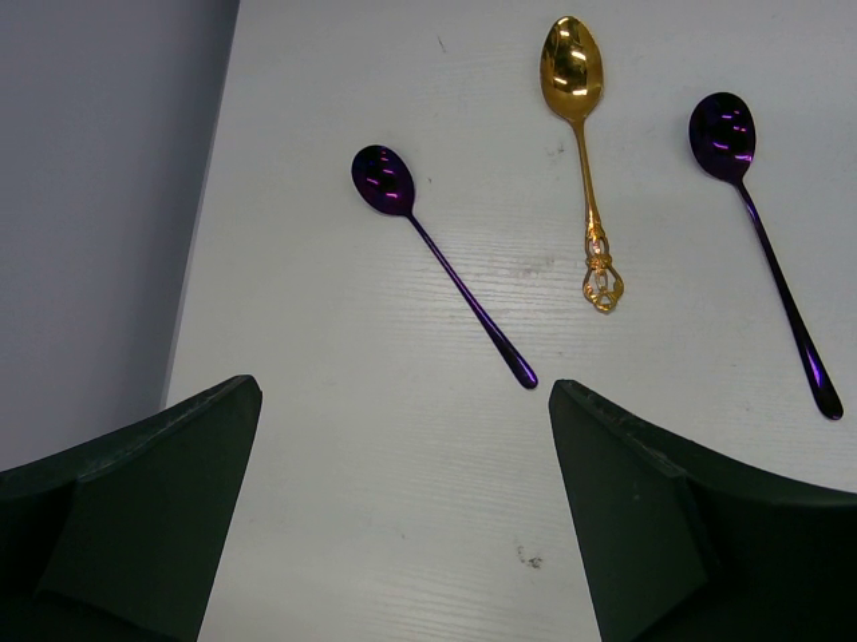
If this photo is mirrored horizontally, which side of the dark purple spoon located at <379, 173> will the gold spoon located at <572, 72> be on, right or left?
left
If I want a cropped picture showing the gold spoon located at <572, 72> without the dark purple spoon located at <379, 173>, should I cut from the left or right side?
left
